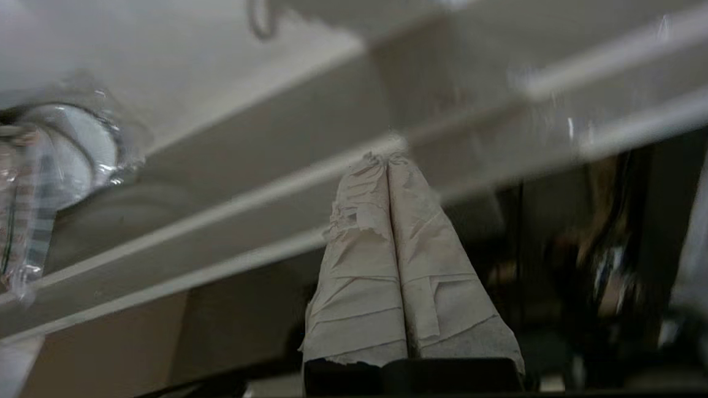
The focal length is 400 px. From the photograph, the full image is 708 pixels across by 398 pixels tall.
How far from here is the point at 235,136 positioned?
45.6cm

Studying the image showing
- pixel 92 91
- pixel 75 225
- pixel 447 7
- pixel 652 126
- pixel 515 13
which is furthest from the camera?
pixel 75 225

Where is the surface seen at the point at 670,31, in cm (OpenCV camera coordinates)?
(21.1, -11.1, 26.0)

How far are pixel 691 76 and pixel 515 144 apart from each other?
108 mm

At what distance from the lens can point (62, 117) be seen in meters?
0.46

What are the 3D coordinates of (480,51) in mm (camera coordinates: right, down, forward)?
(108, -126, 336)

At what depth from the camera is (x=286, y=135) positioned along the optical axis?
407 millimetres

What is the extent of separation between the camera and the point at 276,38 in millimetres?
418

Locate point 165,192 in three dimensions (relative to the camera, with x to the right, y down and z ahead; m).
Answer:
(-0.225, -0.007, 0.467)

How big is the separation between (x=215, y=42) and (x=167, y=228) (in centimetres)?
20.7

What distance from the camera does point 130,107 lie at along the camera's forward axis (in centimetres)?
47.3

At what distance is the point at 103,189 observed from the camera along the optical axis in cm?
54.9

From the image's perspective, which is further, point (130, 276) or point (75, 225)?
point (75, 225)

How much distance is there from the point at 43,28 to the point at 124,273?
0.26m

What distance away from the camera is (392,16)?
1.335 feet

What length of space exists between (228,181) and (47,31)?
0.24 meters

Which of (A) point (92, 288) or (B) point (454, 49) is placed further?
(A) point (92, 288)

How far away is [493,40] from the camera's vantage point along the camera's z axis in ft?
1.10

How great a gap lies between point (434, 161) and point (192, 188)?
0.924ft

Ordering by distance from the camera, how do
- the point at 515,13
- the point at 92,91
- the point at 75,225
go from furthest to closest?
the point at 75,225 → the point at 92,91 → the point at 515,13

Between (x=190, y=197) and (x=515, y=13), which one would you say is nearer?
(x=515, y=13)

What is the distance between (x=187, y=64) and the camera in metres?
0.43

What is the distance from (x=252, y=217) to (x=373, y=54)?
21.0cm
